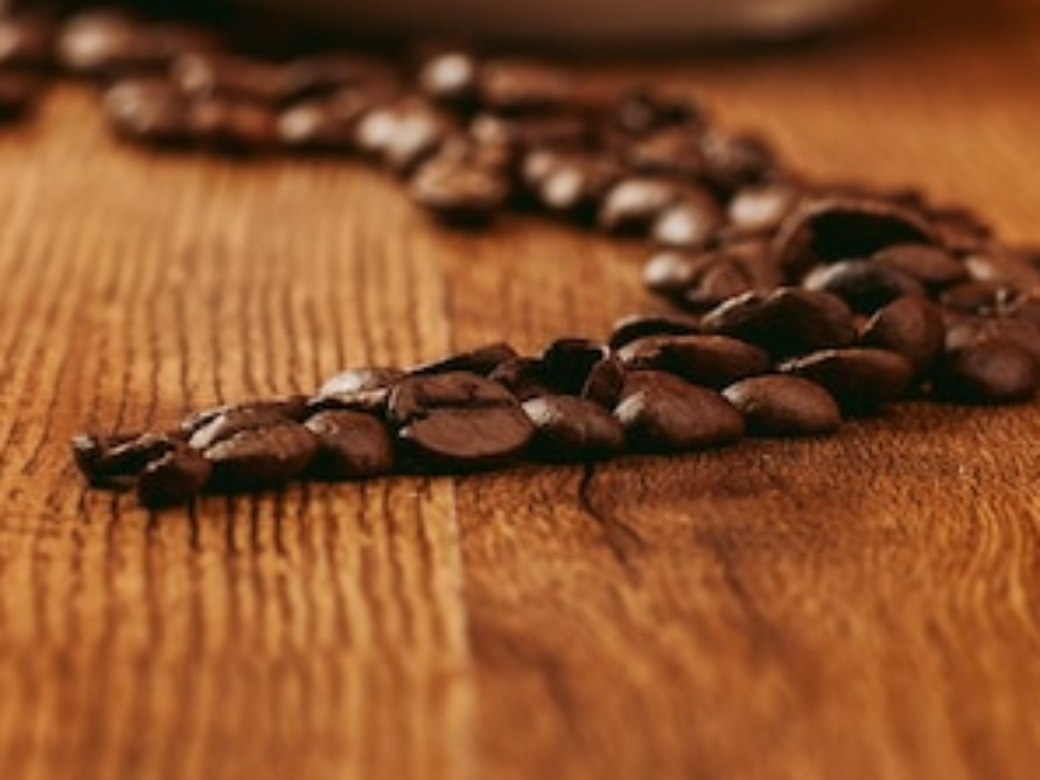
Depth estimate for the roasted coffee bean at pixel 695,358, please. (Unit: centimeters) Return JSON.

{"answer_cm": 41.8}

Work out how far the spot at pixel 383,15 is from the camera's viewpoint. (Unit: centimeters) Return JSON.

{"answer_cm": 54.7}

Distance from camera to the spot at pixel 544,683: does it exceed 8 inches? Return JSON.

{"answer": true}

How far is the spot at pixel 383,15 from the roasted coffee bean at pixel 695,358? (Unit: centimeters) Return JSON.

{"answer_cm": 13.7}

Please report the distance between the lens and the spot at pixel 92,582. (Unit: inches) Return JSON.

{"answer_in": 14.9}

